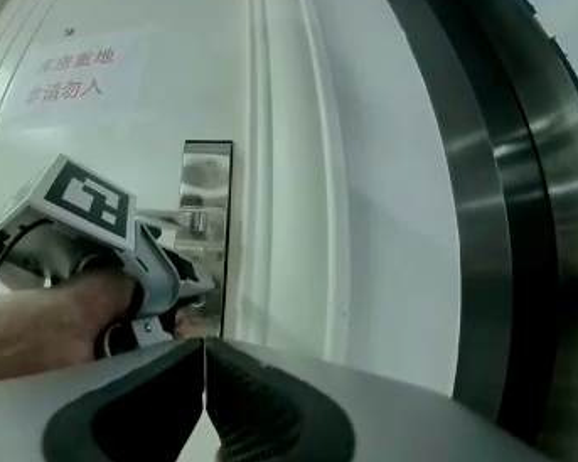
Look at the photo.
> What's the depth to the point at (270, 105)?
Roughly 12.9 inches.
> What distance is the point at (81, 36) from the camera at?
Roughly 12.9 inches.
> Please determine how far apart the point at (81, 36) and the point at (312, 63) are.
Roughly 19.0 inches.
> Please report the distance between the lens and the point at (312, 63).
Roughly 13.3 inches.
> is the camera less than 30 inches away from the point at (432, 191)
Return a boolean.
True
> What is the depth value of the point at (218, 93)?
Roughly 13.8 inches.
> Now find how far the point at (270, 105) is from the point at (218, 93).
Roughly 3.7 inches.
